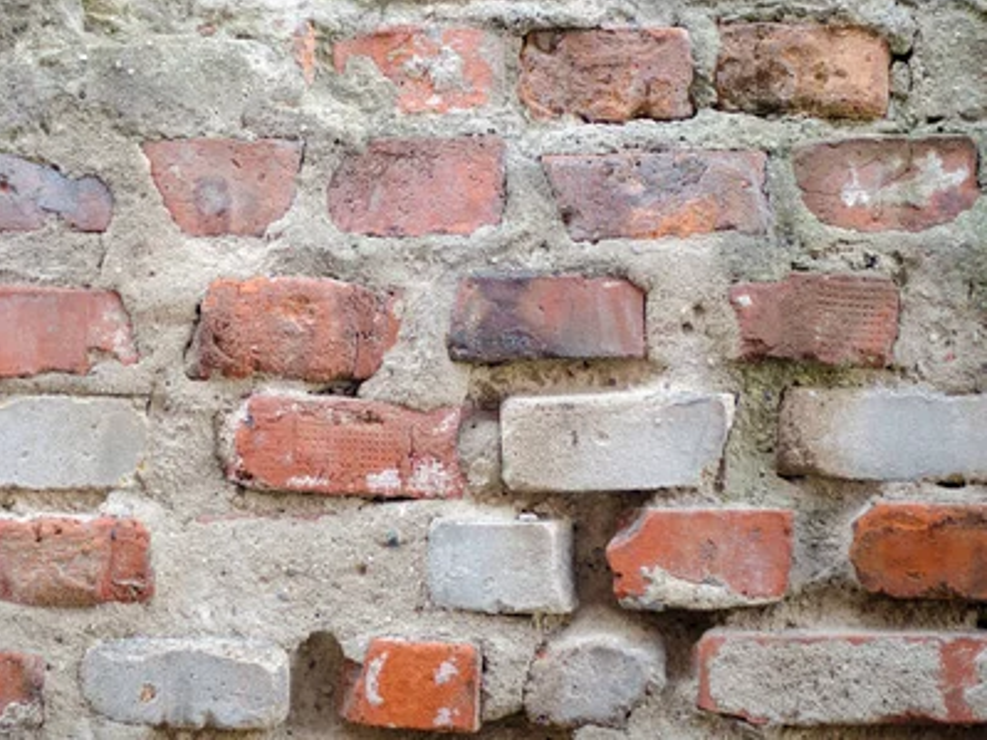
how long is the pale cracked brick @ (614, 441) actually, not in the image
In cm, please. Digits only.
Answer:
17
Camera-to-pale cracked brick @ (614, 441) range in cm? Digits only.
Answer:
161
